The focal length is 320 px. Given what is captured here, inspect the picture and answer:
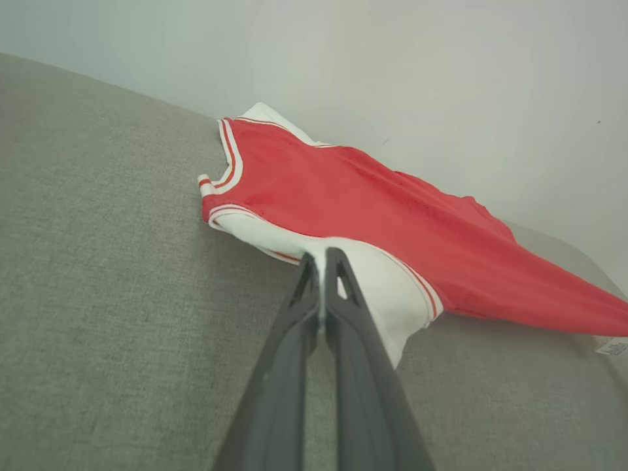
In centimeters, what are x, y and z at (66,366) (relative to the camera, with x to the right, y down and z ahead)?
(-11.6, 6.1, 14.2)

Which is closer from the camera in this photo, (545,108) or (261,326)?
(261,326)

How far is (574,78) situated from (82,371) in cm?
77.8

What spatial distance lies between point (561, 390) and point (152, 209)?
0.366 m

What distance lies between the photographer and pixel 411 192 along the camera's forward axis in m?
0.365

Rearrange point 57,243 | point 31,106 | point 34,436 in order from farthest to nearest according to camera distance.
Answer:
1. point 31,106
2. point 57,243
3. point 34,436

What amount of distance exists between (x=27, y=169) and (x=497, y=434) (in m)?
0.369

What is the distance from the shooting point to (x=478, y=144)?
609mm

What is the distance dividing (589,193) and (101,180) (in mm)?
929

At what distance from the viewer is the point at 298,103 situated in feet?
1.745

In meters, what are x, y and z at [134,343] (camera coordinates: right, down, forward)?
(-0.093, 0.056, 0.159)

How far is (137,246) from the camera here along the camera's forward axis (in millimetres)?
198

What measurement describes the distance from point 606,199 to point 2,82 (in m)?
1.079

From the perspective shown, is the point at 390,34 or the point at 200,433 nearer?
the point at 200,433

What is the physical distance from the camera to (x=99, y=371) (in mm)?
145

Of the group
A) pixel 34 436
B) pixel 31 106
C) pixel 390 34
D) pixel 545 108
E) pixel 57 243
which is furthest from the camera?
pixel 545 108

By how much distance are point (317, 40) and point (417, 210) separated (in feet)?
1.028

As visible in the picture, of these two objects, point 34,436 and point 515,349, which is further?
point 515,349

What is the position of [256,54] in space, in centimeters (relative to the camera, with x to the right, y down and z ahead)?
(-8.6, -27.3, 48.3)

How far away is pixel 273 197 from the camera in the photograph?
0.273 m

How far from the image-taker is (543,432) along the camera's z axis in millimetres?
220

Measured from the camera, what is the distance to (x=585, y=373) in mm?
287

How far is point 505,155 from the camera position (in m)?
0.627
